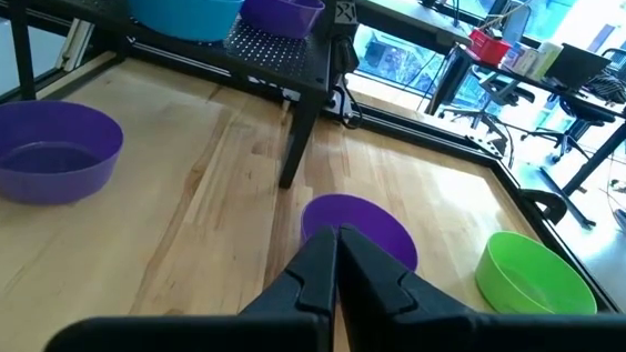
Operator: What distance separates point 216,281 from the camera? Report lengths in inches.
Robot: 12.0 inches
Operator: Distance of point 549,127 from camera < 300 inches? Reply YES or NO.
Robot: YES
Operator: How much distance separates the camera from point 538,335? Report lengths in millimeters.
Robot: 35 millimeters
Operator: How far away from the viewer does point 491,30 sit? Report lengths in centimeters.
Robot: 223.2 centimeters
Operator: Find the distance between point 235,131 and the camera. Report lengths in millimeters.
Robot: 506 millimeters
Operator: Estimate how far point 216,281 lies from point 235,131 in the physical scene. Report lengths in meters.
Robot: 0.255 meters
